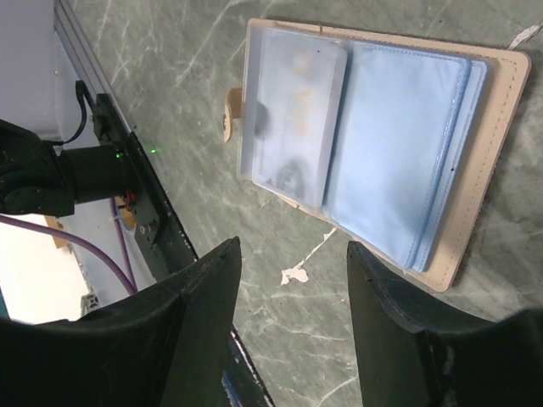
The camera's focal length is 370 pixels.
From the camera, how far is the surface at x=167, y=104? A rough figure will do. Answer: Approximately 36 centimetres.
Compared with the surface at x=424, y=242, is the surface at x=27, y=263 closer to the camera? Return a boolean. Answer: False
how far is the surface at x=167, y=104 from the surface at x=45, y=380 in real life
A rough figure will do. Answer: Approximately 34 centimetres.
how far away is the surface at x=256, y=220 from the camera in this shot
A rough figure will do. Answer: Approximately 28 centimetres.
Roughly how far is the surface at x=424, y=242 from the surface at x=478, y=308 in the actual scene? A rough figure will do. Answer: Approximately 4 centimetres.
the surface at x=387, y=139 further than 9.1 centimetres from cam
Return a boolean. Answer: True
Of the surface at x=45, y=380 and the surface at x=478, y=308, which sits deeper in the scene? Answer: The surface at x=478, y=308.
